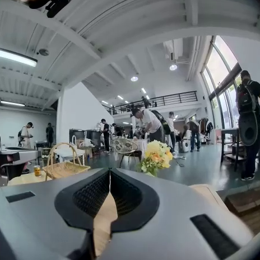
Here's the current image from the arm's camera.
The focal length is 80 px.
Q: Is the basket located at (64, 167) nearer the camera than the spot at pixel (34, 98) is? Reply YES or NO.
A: YES
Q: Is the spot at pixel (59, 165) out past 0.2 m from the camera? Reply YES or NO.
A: YES
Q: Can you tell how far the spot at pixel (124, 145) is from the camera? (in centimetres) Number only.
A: 148.7
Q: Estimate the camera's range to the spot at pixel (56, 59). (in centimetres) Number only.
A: 105.1
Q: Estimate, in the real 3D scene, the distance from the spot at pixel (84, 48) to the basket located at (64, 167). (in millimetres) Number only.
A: 1841
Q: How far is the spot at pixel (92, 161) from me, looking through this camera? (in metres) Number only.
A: 2.344
